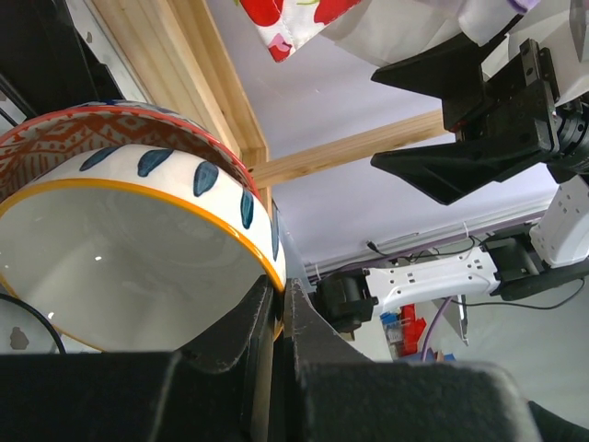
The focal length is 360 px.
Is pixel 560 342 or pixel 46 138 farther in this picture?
pixel 560 342

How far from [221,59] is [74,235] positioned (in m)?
0.461

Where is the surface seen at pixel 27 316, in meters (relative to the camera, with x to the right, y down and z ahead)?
(-0.131, 0.044, 0.169)

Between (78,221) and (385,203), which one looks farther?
(385,203)

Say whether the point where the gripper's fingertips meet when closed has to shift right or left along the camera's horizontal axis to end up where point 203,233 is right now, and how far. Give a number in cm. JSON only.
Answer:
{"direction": "left", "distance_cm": 3.7}

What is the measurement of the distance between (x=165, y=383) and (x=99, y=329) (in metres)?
0.164

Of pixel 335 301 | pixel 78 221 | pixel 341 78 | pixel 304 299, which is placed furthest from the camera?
pixel 341 78

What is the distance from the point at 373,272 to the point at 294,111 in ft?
1.057

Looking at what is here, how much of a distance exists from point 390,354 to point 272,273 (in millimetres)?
2740

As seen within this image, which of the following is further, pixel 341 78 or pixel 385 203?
pixel 385 203

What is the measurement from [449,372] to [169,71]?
373 millimetres

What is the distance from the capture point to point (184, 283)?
0.597ft

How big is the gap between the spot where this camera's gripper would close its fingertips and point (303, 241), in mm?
762

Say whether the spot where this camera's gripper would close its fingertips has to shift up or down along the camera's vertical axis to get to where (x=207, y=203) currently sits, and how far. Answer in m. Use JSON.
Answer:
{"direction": "up", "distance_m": 0.031}

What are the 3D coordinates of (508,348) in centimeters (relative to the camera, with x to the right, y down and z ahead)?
(144.1, 86.2, 245.9)

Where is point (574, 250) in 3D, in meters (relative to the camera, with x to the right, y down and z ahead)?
(0.370, 0.035, 0.478)

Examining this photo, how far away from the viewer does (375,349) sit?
2526 mm

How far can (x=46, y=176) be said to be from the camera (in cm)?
11.4

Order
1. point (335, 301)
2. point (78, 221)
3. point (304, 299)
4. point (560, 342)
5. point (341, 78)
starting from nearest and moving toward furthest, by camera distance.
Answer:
point (304, 299) → point (78, 221) → point (335, 301) → point (341, 78) → point (560, 342)

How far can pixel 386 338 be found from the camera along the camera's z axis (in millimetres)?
2688

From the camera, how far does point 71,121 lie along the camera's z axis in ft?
0.433

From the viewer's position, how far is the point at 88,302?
168 mm

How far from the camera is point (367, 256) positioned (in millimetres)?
930

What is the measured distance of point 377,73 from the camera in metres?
0.331

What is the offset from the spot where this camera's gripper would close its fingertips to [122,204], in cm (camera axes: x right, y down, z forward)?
(-7.3, -3.3, 1.5)

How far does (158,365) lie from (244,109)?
60.9cm

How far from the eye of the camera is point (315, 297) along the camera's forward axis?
57.3 centimetres
